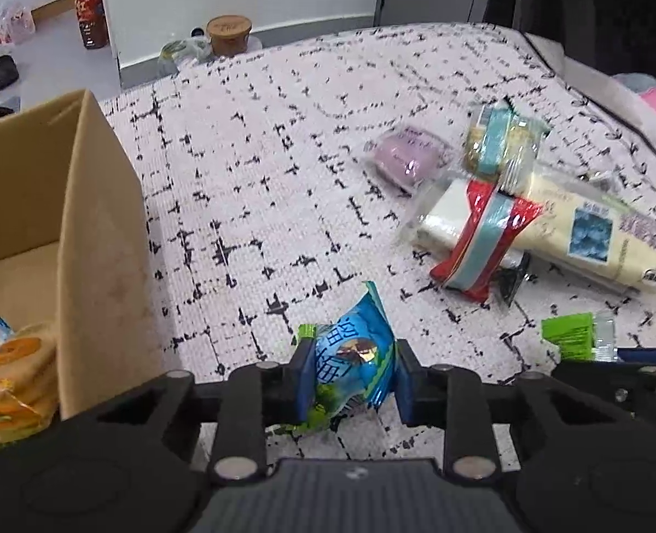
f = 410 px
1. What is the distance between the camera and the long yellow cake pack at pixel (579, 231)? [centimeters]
18.8
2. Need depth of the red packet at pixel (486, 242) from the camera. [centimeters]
17.3
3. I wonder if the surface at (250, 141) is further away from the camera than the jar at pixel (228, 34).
no
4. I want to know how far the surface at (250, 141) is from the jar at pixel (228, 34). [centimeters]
93.8
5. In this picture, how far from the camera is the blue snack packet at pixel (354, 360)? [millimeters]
130
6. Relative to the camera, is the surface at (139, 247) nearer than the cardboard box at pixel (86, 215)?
no
